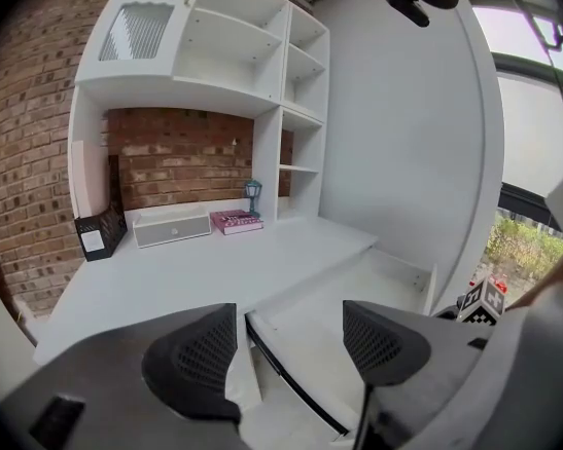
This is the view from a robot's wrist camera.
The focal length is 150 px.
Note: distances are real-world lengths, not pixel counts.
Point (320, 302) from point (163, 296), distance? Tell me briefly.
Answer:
approx 37.7 cm
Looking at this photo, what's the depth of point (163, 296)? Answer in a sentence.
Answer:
The camera is 24.3 cm from point (163, 296).
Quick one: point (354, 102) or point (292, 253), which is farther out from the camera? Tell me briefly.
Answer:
Farther: point (354, 102)
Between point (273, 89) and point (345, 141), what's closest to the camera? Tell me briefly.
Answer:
Looks like point (273, 89).
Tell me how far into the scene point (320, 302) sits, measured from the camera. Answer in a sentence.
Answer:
Its depth is about 39.8 cm.
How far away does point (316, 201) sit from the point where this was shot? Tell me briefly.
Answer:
83.5 cm, roughly.
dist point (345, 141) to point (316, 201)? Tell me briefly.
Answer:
About 40.6 cm.
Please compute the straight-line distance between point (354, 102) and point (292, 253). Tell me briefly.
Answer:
~90.9 cm
